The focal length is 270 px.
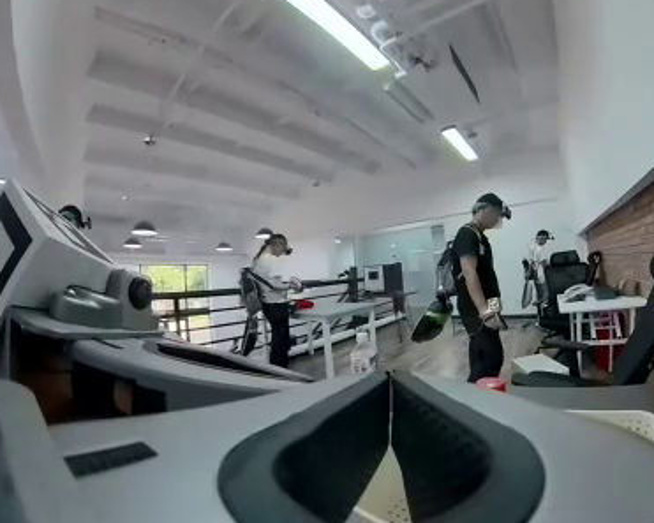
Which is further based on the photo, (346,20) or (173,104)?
(173,104)

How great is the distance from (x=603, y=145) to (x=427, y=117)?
75.56 inches

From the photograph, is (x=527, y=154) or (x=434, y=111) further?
(x=527, y=154)

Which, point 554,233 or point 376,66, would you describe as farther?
point 554,233

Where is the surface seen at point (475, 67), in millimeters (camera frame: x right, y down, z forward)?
(1521, -2143, 2169)

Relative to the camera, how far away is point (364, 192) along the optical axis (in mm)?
5696

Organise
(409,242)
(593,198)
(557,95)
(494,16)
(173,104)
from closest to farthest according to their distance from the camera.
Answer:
(494,16), (593,198), (557,95), (173,104), (409,242)

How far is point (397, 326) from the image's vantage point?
475.1 centimetres

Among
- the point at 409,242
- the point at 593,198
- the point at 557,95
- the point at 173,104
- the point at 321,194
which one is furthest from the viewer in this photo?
the point at 321,194

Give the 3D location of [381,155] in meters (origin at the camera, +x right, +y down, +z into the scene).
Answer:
(1.089, -2.227, 5.237)

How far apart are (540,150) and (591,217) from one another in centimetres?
242.3

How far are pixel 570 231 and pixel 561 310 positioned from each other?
3.156 meters

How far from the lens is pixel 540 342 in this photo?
8.432ft

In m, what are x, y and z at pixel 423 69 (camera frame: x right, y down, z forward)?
(0.767, -1.674, 1.862)

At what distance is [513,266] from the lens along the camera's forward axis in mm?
3861

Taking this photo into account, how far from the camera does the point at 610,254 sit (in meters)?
1.672

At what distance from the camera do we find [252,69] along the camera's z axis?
2728mm

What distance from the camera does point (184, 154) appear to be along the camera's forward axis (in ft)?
15.532

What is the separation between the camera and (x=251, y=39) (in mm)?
2261

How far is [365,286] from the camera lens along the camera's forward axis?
14.523 feet

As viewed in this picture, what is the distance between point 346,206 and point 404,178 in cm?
144.9

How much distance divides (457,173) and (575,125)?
289.8cm

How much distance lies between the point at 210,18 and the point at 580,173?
13.629 ft
